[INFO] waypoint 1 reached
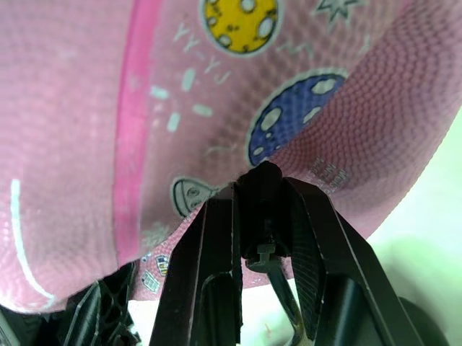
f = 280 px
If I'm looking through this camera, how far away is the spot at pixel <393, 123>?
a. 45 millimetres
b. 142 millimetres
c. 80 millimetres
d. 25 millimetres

c

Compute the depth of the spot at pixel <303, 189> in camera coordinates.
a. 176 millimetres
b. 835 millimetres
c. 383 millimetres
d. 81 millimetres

d

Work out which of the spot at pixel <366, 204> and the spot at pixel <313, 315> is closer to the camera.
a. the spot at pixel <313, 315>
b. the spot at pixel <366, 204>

a

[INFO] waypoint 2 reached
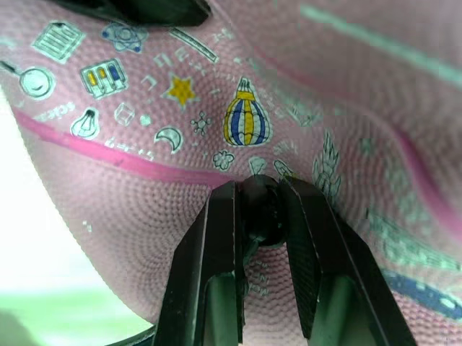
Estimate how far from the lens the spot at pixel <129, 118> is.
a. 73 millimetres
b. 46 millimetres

a

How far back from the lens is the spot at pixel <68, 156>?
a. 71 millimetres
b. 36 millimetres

a

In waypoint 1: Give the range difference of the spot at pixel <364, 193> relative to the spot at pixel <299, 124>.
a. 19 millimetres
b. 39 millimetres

b

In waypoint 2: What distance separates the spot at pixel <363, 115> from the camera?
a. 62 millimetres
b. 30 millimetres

a

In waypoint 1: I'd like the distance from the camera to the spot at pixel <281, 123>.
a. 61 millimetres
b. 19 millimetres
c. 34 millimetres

a

